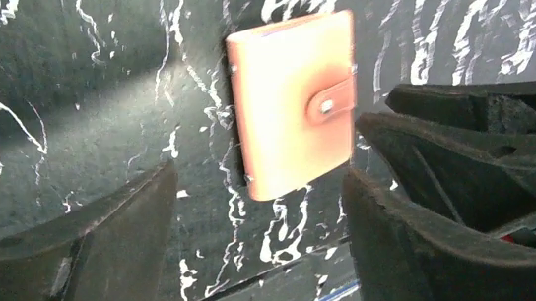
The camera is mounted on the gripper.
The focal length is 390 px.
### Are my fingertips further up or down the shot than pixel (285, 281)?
The fingertips are further up in the shot.

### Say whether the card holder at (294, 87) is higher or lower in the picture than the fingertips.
The card holder at (294, 87) is higher in the picture.

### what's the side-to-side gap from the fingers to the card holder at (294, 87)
Just about 0.020 m right.

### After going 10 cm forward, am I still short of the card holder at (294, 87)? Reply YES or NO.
NO

